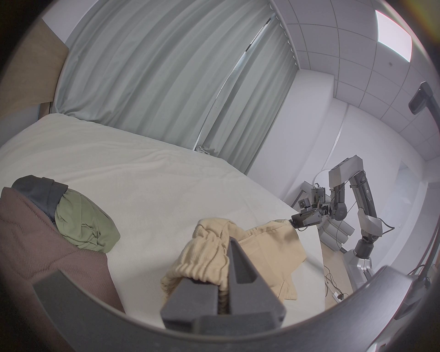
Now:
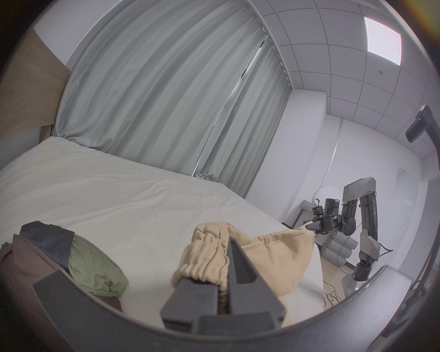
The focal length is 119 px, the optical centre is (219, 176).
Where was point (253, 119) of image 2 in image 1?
[256, 95]
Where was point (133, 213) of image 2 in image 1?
[132, 174]
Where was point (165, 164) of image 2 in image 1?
[165, 137]
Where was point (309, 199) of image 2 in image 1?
[310, 181]
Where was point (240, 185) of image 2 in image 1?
[241, 161]
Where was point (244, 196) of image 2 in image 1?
[245, 173]
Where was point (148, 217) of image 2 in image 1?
[147, 178]
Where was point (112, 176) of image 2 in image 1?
[112, 143]
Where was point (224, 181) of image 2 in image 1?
[226, 156]
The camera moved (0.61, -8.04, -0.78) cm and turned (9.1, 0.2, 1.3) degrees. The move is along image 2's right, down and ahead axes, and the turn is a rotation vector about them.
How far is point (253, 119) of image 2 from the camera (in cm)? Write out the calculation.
Same point in image 1: (256, 95)
Lens distortion: too large to triangulate
Depth by eye ≈ 163.9 cm
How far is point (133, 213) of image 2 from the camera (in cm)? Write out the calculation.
Same point in image 1: (132, 174)
Lens distortion: too large to triangulate
Depth by eye ≈ 36.3 cm
